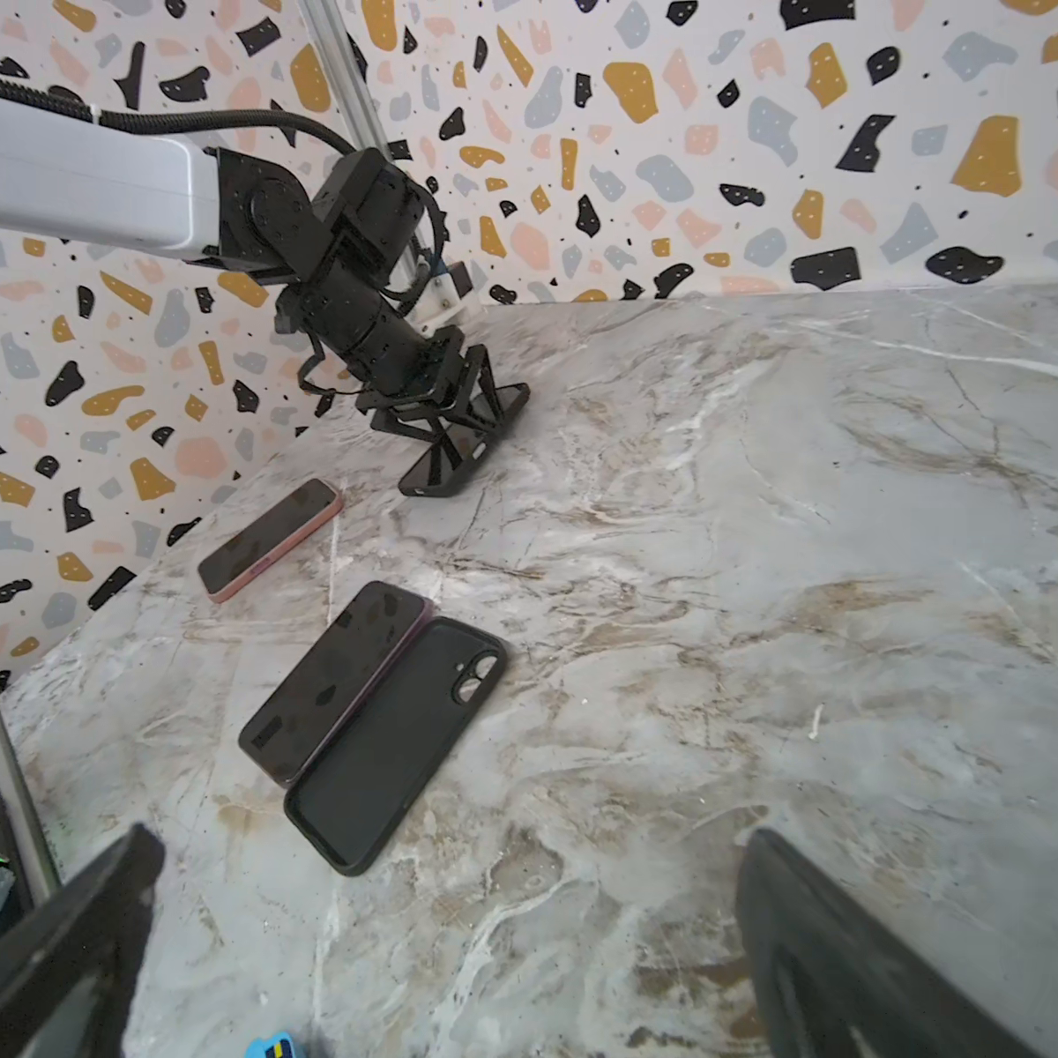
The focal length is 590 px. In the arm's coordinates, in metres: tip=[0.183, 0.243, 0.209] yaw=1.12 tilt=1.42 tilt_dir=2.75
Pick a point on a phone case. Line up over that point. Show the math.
Phone case: at (327, 685)
Going straight down, the gripper lands: below the picture
Offset right in the picture ~ -0.156 m
Offset up in the picture ~ 0.222 m
Picture right, in the arm's axes = (cos(yaw), sin(yaw)) = (cos(1.12), sin(1.12)) = (0.436, 0.900)
Picture up, in the arm's axes = (-sin(yaw), cos(yaw)) = (-0.900, 0.436)
Move = offset right * picture right + offset up * picture up = -0.156 * (0.436, 0.900) + 0.222 * (-0.900, 0.436) = (-0.268, -0.044) m
Goal = tip + move = (0.183, 0.243) + (-0.268, -0.044) = (-0.085, 0.199) m
Length of the move = sqrt((-0.268)**2 + (-0.044)**2) = 0.272 m
Lined up before the move (within 0.02 m)? 0.272 >= 0.02, so no
